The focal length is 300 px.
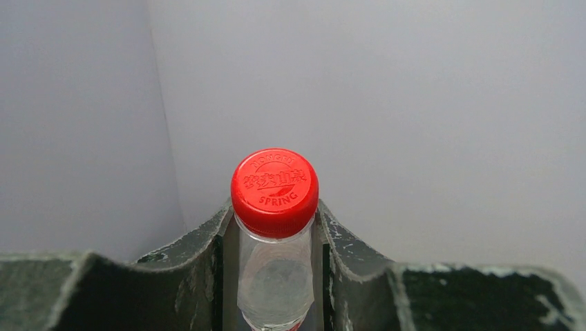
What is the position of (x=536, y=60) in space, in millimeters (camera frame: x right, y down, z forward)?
(303, -133, 366)

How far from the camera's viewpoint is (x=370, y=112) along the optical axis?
1.432ft

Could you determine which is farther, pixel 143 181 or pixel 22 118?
pixel 143 181

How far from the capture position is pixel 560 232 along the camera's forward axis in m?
0.442

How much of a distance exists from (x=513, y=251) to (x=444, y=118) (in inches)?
9.95

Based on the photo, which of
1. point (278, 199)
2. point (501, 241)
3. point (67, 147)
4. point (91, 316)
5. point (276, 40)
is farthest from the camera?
point (501, 241)

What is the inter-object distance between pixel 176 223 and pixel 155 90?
9.72 inches

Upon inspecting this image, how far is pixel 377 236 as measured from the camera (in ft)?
1.692

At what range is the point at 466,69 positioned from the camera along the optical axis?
1.273 ft

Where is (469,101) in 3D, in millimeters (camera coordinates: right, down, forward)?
(241, -89, 402)

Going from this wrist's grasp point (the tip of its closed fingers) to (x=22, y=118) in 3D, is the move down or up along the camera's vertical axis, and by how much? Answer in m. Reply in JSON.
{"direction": "up", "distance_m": 0.069}

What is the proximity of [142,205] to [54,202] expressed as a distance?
13.9cm

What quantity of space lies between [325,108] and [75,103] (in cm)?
32.9

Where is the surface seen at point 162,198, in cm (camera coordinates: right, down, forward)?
(-22.8, 5.6, 52.4)

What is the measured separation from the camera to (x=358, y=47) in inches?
16.00

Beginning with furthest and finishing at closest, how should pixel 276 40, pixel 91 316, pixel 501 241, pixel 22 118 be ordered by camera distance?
pixel 501 241 > pixel 276 40 > pixel 22 118 > pixel 91 316

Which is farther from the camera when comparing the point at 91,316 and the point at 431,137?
the point at 431,137

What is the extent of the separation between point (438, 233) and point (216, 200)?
38.9cm

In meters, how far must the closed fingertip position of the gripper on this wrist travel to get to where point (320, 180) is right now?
0.349

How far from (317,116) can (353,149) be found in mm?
75

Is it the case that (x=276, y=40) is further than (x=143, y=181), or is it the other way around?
(x=143, y=181)

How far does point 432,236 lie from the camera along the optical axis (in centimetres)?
49.2

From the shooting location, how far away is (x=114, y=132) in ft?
1.376

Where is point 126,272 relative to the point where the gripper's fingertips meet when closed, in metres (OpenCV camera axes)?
(-0.012, -0.006, -0.116)

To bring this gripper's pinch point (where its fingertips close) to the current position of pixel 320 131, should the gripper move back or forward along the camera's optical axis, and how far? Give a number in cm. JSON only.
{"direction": "forward", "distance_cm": 31.3}

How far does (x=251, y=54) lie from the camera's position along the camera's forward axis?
44.1 cm

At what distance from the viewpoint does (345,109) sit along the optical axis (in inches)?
17.41
